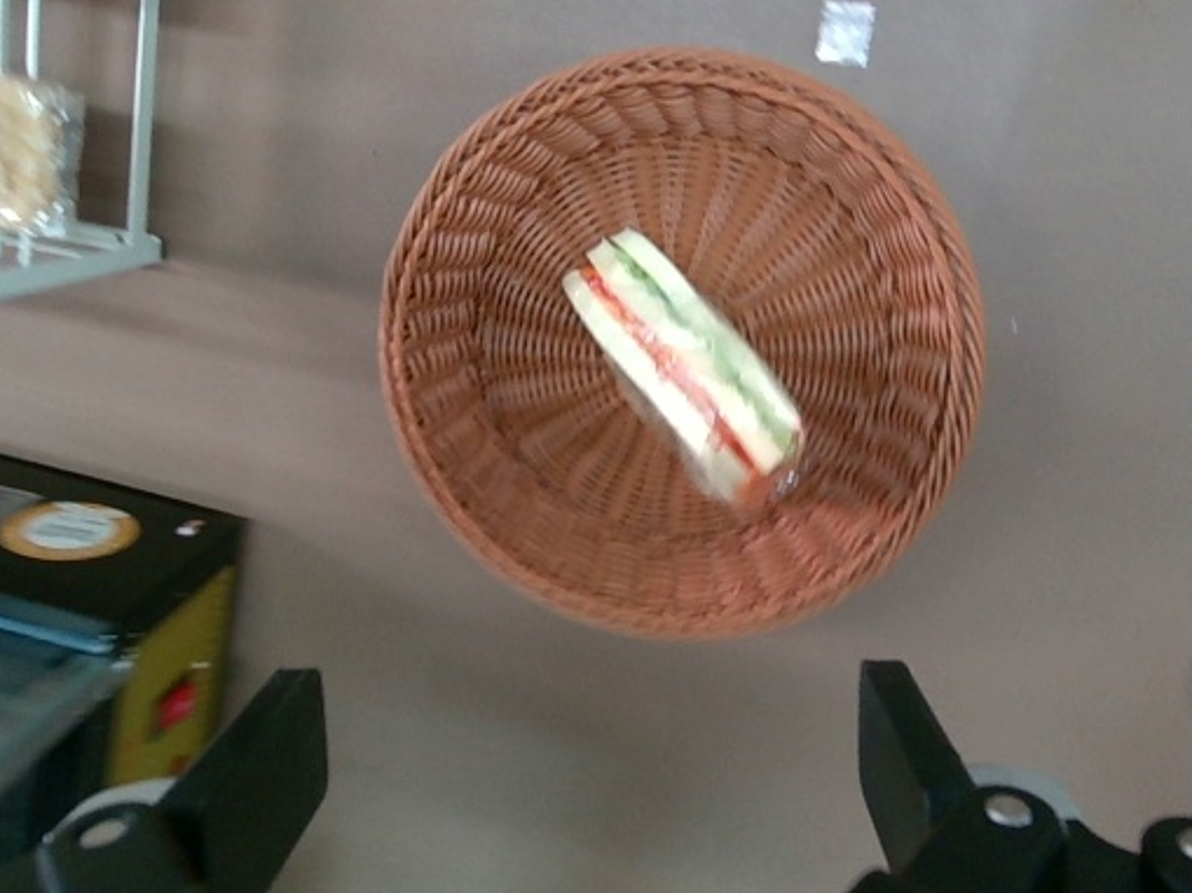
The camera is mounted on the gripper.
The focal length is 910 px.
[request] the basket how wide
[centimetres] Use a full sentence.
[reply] The breadth of the basket is about 29.1 centimetres.
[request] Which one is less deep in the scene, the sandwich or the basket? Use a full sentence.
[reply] Checking the sandwich against the basket, the one with less depth is the sandwich.
